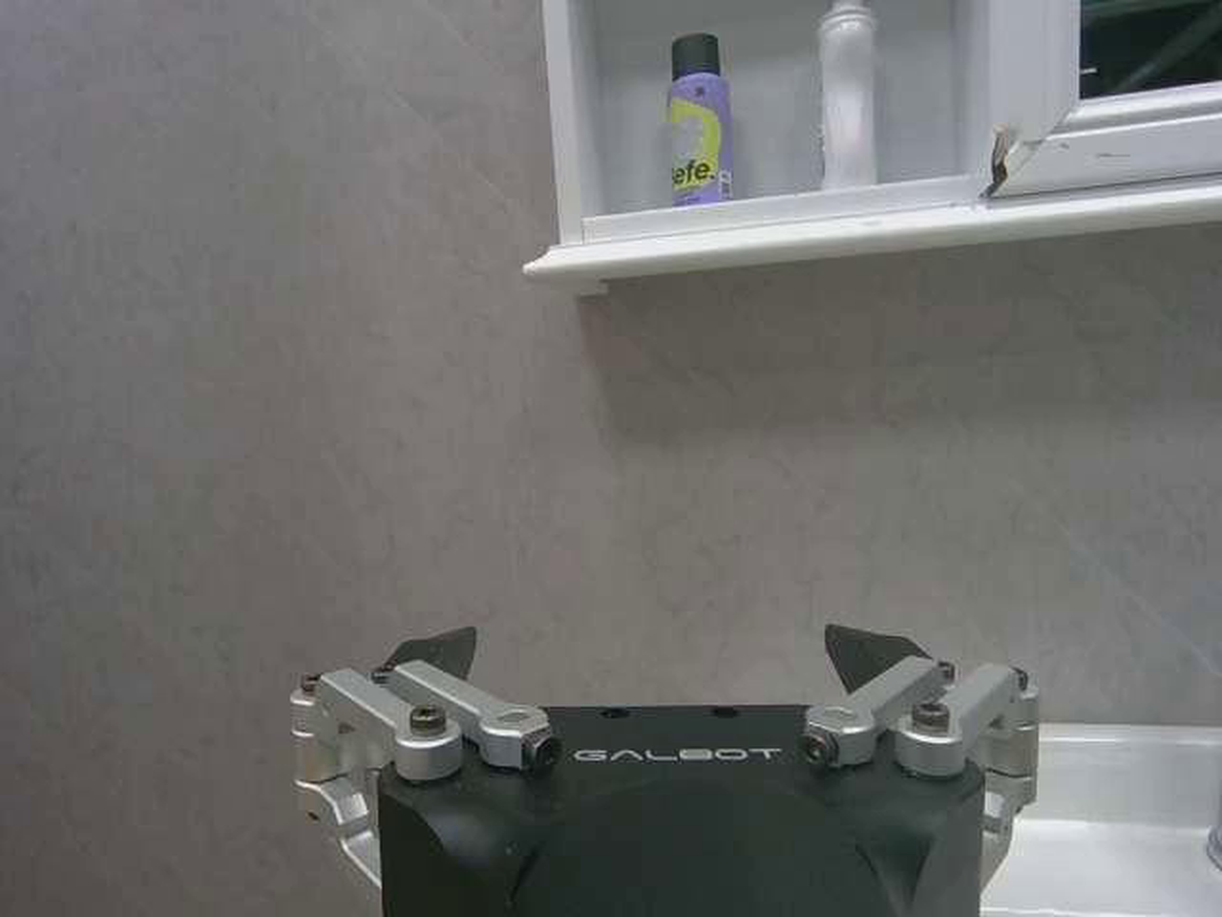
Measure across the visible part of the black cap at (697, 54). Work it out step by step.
Actual size ~ 3.2 cm
Edges: (672, 58), (719, 51)
Apparent size = sqrt((719 - 672)**2 + (58 - 51)**2) = 48 px
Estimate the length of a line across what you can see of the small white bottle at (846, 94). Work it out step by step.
Actual size ~ 3.2 cm
Edges: (824, 94), (874, 94)
Apparent size = 874 - 824 = 50 px
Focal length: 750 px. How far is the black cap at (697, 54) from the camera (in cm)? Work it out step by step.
Distance from the camera = focal length * actual size / apparent size = 750 * 3.2 / 48 = 50.0 cm
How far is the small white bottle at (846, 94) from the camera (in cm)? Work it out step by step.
Distance from the camera = focal length * actual size / apparent size = 750 * 3.2 / 50 = 48.0 cm
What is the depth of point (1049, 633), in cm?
57.1
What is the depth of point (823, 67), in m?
0.50
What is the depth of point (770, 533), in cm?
60.8
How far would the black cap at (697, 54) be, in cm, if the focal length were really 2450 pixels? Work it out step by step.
Distance from the camera = focal length * actual size / apparent size = 2450 * 3.2 / 48 = 163.3 cm
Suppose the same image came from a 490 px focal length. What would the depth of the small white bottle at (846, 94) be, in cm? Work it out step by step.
Distance from the camera = focal length * actual size / apparent size = 490 * 3.2 / 50 = 31.4 cm
